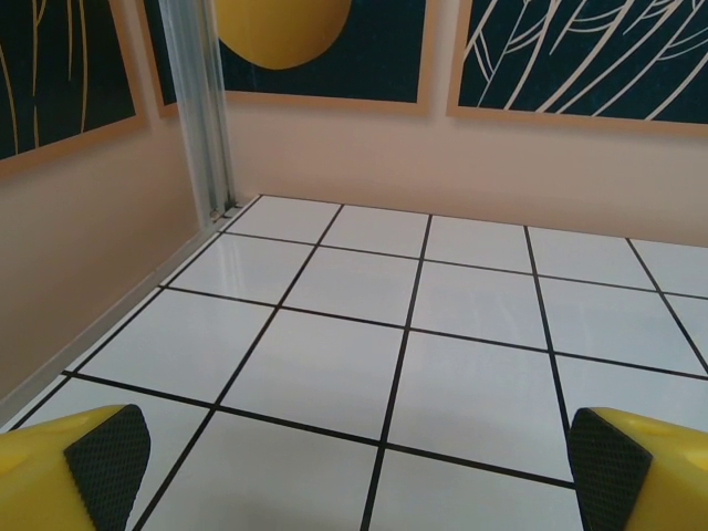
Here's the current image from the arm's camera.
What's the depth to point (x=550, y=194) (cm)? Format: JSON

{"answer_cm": 45.7}

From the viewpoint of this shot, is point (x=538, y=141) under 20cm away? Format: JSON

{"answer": false}

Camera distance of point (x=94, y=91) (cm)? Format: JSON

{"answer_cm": 35.6}

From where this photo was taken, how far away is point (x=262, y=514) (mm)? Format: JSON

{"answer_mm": 202}

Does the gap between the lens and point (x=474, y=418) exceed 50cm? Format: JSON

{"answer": false}

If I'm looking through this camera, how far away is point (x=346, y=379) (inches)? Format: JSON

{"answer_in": 10.8}

